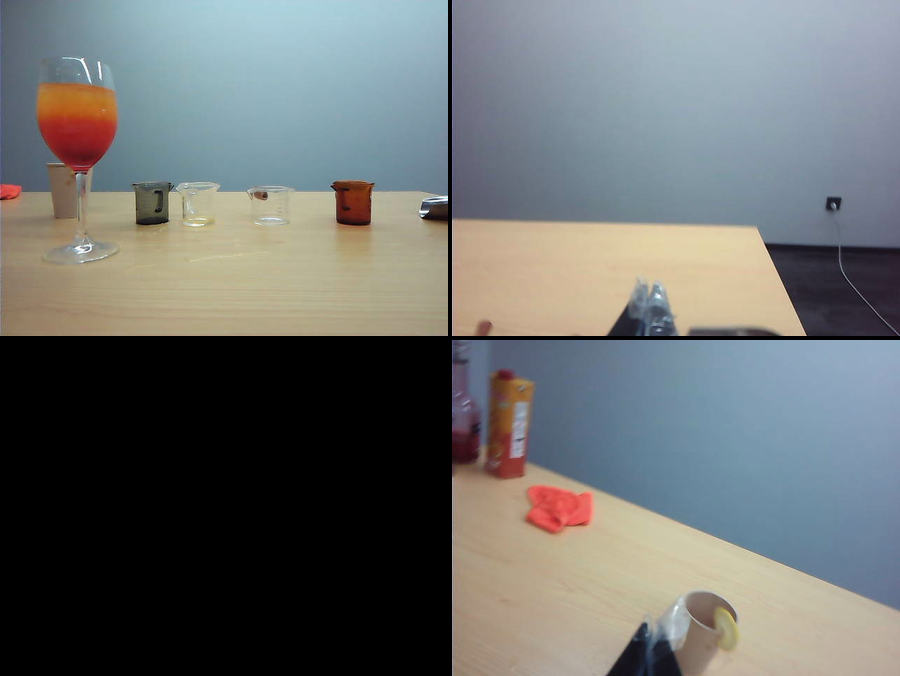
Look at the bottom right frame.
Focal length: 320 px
**how far forward must the claw go to be level with the lemon slice @ (726,627)**
approx. 20.5 centimetres

**If the end effector wanted to touch the paper cup @ (698,637), how should it shift along each of its own axes?**
right by 2.8 centimetres, down by 25.6 centimetres, forward by 20.7 centimetres

**Left or right: which way must the jaws travel to line up with the lemon slice @ (726,627)?**
right

